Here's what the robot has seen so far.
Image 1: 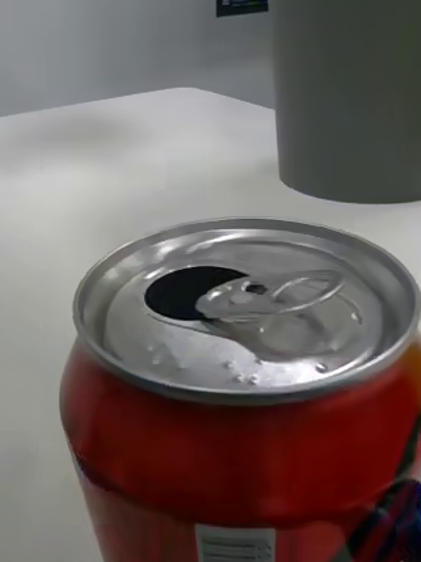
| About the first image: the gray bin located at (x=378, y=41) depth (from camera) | 39 cm. |
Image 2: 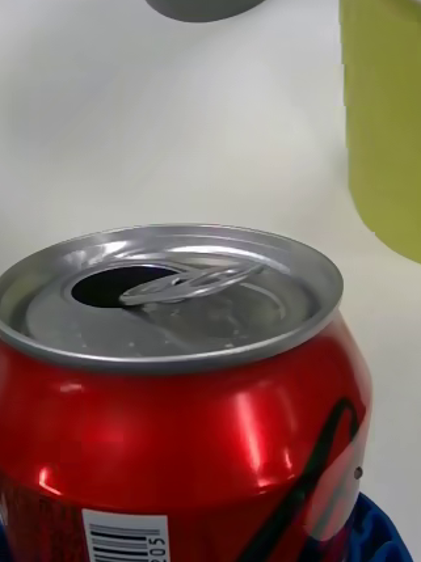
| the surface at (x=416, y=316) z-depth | 38 cm. |
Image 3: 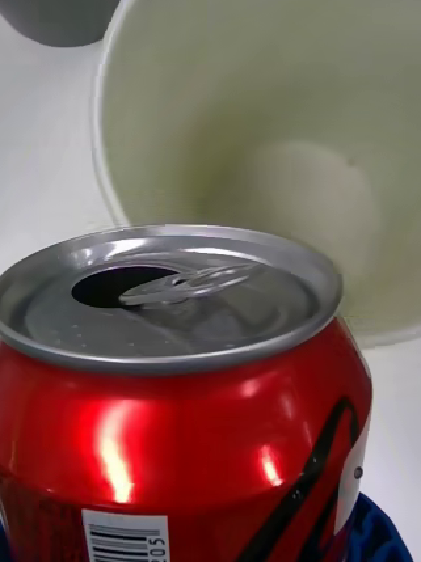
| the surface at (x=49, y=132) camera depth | 51 cm. |
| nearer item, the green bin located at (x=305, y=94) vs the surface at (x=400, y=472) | The green bin located at (x=305, y=94). |
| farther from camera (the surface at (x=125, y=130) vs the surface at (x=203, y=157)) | The surface at (x=203, y=157). |
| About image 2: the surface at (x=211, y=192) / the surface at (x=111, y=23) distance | 24 cm. |
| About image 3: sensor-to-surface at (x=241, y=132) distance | 40 cm. |
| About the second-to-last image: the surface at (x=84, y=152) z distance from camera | 48 cm. |
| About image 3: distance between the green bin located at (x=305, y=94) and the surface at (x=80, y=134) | 23 cm. |
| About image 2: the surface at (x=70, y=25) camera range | 56 cm. |
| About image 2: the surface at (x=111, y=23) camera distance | 55 cm. |
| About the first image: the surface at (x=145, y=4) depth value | 147 cm. |
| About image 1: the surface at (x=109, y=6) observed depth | 142 cm. |
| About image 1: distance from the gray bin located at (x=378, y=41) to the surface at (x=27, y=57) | 122 cm. |
